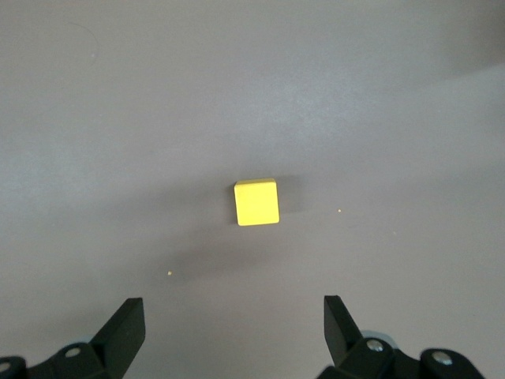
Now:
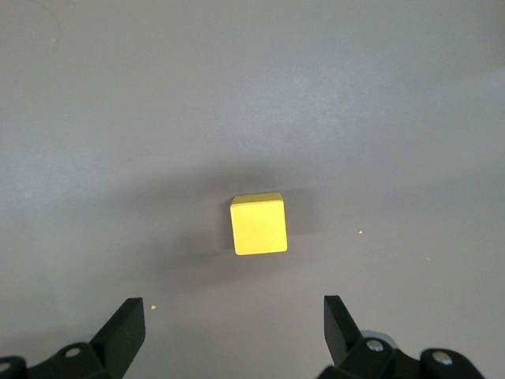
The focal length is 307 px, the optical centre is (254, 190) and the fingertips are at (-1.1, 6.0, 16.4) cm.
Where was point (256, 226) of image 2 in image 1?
[254, 202]
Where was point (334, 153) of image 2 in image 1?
[317, 146]
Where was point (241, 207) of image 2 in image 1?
[243, 187]
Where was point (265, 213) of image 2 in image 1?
[261, 192]
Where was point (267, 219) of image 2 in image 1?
[263, 197]
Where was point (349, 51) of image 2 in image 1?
[329, 65]
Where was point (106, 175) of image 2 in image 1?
[133, 164]
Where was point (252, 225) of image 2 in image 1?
[251, 201]
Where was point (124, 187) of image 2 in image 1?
[147, 173]
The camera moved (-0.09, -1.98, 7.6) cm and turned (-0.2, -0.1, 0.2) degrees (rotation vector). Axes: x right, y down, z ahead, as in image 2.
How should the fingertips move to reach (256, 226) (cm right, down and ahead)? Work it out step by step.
Match in image 1: (254, 202)
Lens distortion: small
Corrected for the turn = (254, 202) rotated by (0.2, 0.1, -0.2) degrees = (255, 201)
Parallax in y = 201 - 226 = -25 px
Pixels from centre = 201 - 190 = 11 px
Depth = (focal length × move down - pixels from centre × move ahead) / parallax = (307 × (-1.98) - 11 × 7.6) / (-25) = (-607.86 - 83.6) / (-25) = -691.46 / (-25) = 27.7 cm
Right of the camera = (x - centre x) × depth / focal length = (256 - 254) × 27.7 / 307 = 0.2 cm
Down from the camera = (y - centre y) × depth / focal length = (226 - 190) × 27.7 / 307 = 3.2 cm
From the fingertips = (right, down, depth) - fingertips = (0.2, 3.2, 27.7) - (-1.1, 6.0, 16.4) = (1.3, -2.8, 11.3) cm
Would closing now pinch that exact spot? no
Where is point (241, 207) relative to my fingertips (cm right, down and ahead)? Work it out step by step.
Match in image 1: (243, 187)
Lens distortion: small
Corrected for the turn = (243, 187) rotated by (0.2, 0.1, -0.2) degrees = (244, 186)
Parallax in y = 186 - 207 = -21 px
Pixels from centre = 186 - 190 = -4 px
Depth = (focal length × move down - pixels from centre × move ahead) / parallax = (307 × (-1.98) - (-4) × 7.6) / (-21) = (-607.86 - (-30.4)) / (-21) = -577.46 / (-21) = 27.5 cm
Right of the camera = (x - centre x) × depth / focal length = (241 - 254) × 27.5 / 307 = -1.2 cm
Down from the camera = (y - centre y) × depth / focal length = (207 - 190) × 27.5 / 307 = 1.5 cm
From the fingertips = (right, down, depth) - fingertips = (-1.2, 1.5, 27.5) - (-1.1, 6.0, 16.4) = (-0.1, -4.5, 11.1) cm
Would closing now pinch that exact spot? no
